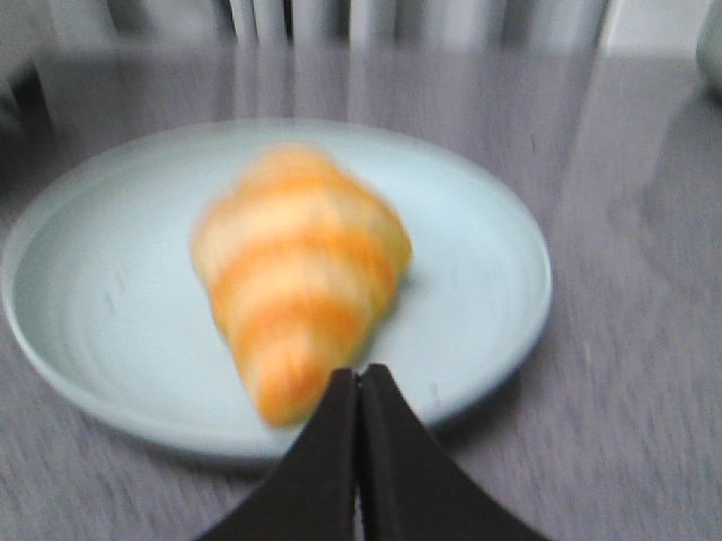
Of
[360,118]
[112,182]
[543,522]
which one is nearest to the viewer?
[543,522]

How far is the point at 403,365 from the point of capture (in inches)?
8.02

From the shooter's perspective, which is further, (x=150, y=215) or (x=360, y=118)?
(x=360, y=118)

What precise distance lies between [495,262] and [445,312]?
0.124 ft

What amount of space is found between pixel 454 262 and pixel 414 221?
0.04 metres

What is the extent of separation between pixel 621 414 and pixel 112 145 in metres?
0.32

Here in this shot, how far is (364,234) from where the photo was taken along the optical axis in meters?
0.20

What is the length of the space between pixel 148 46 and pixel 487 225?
0.41 m

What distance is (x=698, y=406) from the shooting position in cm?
19.7

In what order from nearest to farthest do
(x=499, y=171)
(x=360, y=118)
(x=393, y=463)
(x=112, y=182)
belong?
(x=393, y=463) < (x=112, y=182) < (x=499, y=171) < (x=360, y=118)

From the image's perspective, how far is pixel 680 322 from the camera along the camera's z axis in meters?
0.23

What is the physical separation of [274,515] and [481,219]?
21.5 centimetres

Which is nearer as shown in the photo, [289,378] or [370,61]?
[289,378]

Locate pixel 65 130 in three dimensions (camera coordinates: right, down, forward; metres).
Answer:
(-0.195, -0.084, 0.362)

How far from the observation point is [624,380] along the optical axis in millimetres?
206

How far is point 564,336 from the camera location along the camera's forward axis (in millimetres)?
225

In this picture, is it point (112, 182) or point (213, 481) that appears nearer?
point (213, 481)

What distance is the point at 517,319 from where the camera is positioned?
21.0 cm

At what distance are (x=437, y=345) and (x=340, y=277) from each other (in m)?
0.05

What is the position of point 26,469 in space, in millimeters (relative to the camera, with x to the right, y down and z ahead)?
(-100, 62, 164)

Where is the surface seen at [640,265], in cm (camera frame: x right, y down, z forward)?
(13.3, 0.3, 26.9)

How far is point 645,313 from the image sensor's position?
23.8 cm

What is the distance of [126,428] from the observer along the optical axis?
0.488 ft
